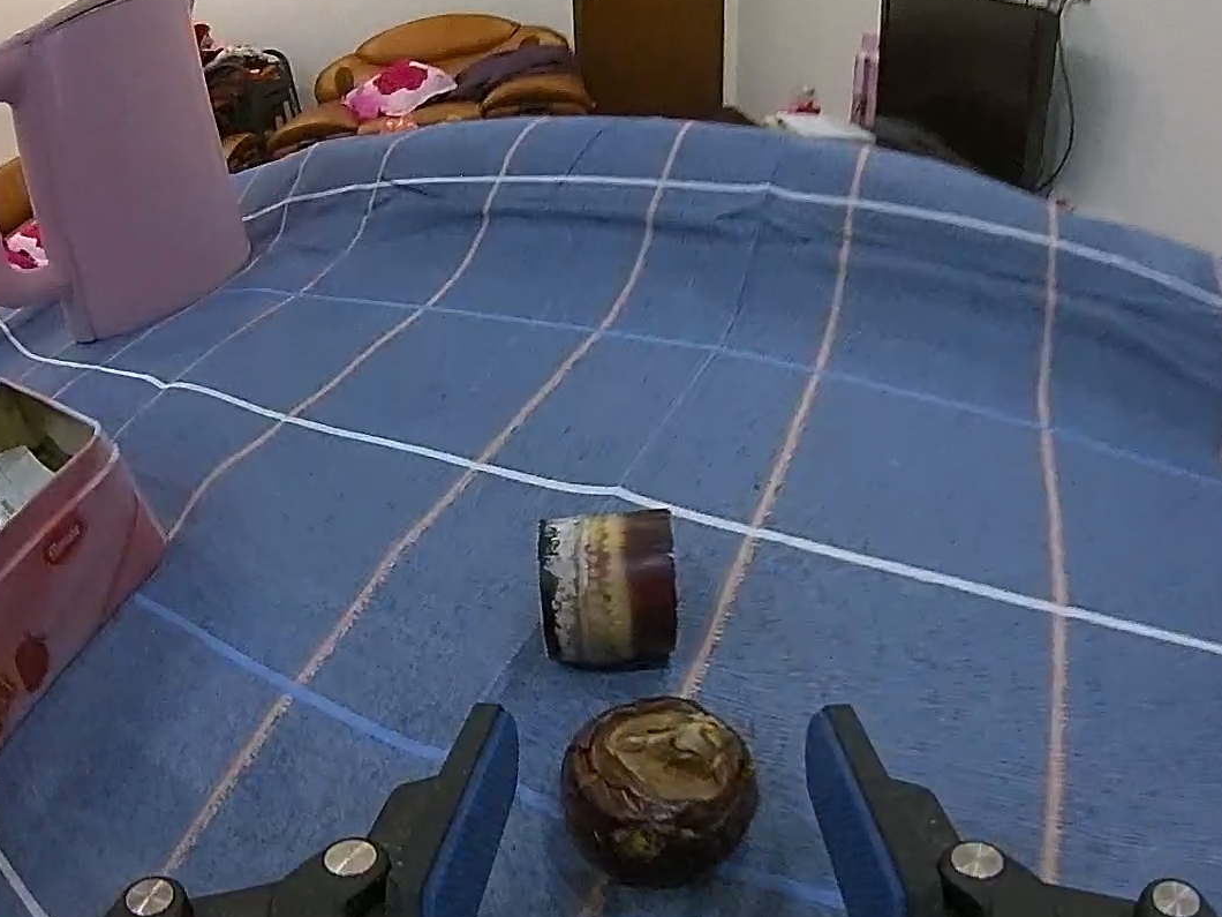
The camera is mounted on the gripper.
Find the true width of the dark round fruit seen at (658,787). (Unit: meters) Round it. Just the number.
0.04

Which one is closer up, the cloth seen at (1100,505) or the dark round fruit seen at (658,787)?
dark round fruit

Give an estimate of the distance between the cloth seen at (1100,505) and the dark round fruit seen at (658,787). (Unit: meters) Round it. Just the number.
0.18

